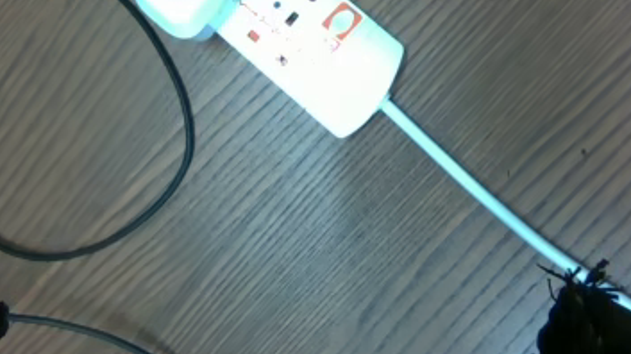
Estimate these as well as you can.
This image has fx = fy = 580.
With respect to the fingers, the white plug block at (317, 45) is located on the right.
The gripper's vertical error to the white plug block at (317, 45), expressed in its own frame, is 4 centimetres down.
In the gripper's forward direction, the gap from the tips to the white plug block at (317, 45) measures 25 centimetres.
